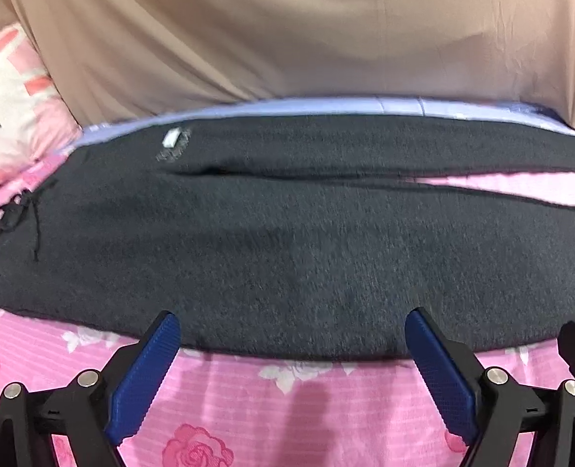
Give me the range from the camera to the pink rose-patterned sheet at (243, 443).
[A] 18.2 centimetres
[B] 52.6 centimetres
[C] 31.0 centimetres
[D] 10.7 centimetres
[D]
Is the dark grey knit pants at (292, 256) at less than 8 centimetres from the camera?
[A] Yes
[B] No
[B]
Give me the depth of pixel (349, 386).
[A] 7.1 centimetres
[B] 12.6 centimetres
[B]
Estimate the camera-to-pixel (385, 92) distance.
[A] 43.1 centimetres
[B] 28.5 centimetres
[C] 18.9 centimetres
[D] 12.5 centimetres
[A]
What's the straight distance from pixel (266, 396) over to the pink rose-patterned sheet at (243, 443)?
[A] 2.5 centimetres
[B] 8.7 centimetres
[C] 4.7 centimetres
[A]
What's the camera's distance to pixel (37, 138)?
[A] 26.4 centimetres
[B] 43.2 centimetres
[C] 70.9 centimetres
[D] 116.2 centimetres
[B]
